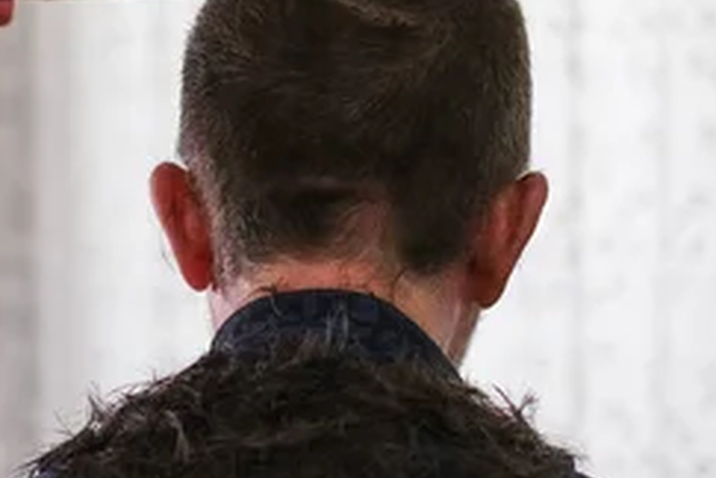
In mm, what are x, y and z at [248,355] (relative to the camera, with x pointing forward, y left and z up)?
(1138, 62, -67)

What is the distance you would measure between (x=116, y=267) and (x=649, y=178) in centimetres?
81

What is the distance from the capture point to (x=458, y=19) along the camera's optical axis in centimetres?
121

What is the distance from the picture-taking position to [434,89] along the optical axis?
1.19 meters

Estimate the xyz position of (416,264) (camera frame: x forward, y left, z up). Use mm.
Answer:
(1196, -35, -15)

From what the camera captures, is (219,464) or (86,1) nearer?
(219,464)

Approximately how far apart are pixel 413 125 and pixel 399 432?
20 centimetres

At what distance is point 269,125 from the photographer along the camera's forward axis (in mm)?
1193

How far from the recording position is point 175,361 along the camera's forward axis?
3.06 metres

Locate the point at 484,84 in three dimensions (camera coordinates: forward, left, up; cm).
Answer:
(121, -8, 9)

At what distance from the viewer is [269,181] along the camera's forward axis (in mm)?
1189

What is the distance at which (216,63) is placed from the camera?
1.21 metres

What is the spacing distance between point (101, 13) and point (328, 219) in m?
1.90

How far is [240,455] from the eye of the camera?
1.07m

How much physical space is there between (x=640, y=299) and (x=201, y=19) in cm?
181

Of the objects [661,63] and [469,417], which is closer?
[469,417]

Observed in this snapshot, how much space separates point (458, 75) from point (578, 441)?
1845mm

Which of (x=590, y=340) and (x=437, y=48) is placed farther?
(x=590, y=340)

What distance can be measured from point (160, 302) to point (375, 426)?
1.99m

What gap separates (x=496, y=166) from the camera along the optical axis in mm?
1220

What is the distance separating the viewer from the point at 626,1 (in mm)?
2921
